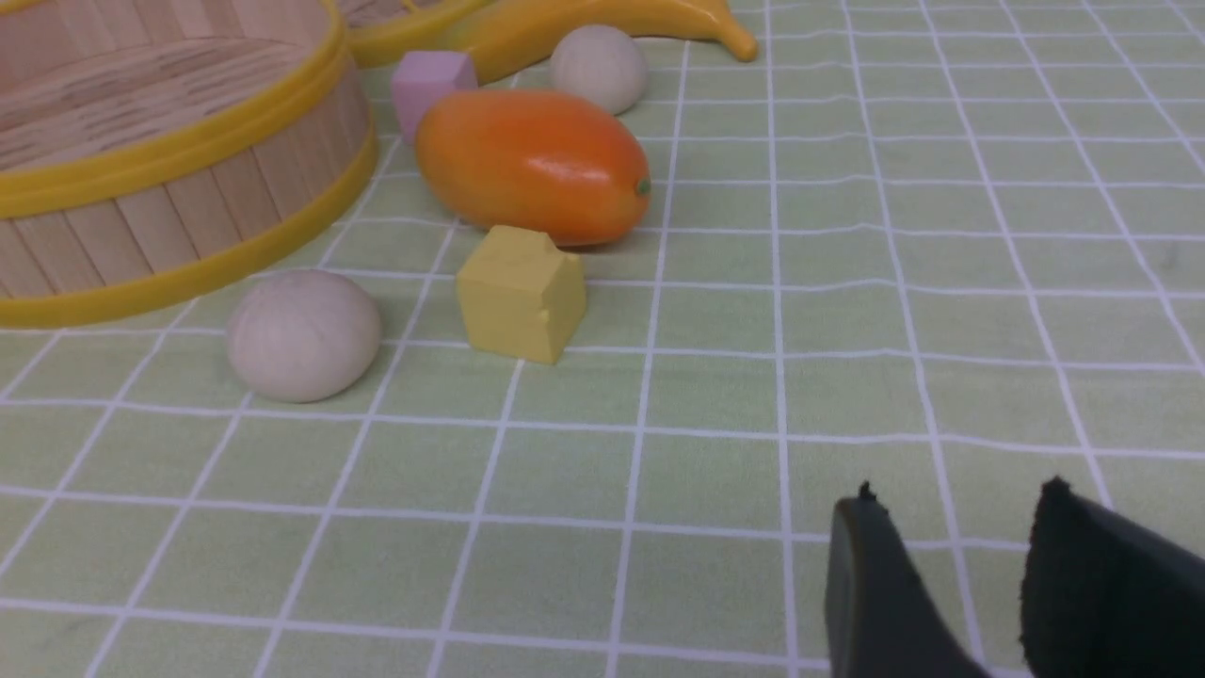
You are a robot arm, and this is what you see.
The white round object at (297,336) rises 3.7 cm from the table.
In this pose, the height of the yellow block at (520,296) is 3.6 cm.
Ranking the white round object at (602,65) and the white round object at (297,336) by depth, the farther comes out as the white round object at (602,65).
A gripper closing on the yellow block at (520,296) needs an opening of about 5.2 cm.
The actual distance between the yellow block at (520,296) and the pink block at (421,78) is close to 17.9 cm.
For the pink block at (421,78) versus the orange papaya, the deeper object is the pink block.
